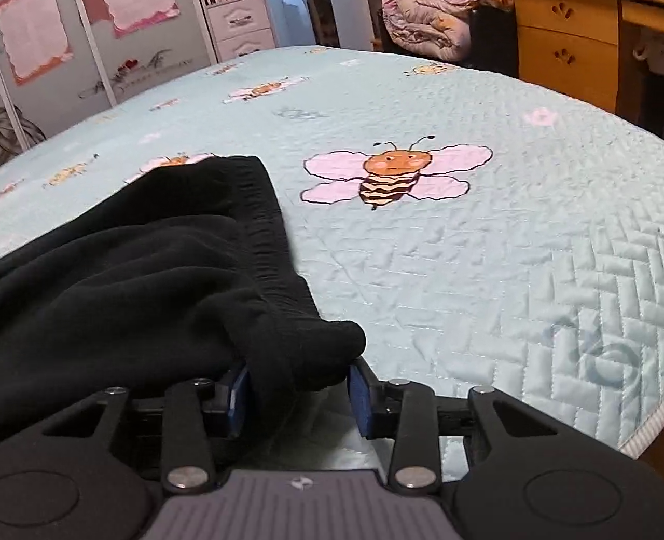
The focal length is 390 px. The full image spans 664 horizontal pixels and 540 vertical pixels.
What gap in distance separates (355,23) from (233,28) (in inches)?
35.50

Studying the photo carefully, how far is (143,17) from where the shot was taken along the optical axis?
1.732 meters

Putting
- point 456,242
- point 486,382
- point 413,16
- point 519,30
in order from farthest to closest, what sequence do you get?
point 413,16 → point 519,30 → point 456,242 → point 486,382

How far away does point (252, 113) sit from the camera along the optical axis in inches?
22.70

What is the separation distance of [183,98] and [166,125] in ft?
0.814

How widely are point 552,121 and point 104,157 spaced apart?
68.2cm

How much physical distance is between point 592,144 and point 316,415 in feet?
1.280

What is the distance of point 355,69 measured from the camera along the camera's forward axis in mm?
707

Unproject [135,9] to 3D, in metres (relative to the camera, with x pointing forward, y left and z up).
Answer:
(1.680, 1.119, 1.543)

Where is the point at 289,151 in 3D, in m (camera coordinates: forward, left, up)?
(0.434, 0.048, 0.138)

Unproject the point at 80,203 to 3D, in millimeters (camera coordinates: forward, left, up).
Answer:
(403, 310, 84)

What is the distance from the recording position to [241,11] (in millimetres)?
1939

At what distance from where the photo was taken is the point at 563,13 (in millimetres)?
820

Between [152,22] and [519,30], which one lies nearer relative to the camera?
[519,30]

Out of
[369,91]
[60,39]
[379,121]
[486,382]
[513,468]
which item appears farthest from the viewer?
[60,39]

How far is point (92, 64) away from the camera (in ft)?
5.722

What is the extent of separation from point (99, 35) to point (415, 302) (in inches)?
96.78

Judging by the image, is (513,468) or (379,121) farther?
(379,121)

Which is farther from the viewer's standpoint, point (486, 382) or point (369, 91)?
point (369, 91)

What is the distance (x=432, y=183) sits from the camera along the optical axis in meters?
0.325

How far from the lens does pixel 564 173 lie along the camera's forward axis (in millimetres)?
299

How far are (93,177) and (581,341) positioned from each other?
599 millimetres

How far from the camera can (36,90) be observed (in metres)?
1.653
